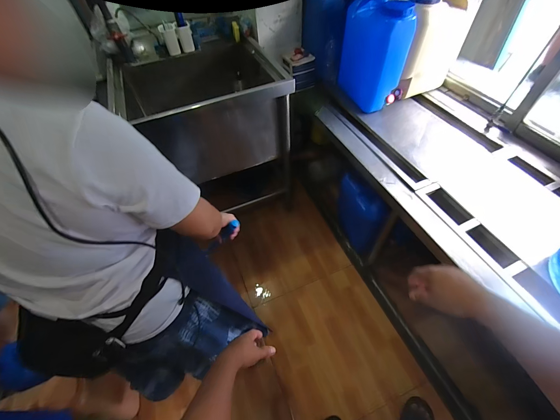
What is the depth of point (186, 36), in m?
1.378
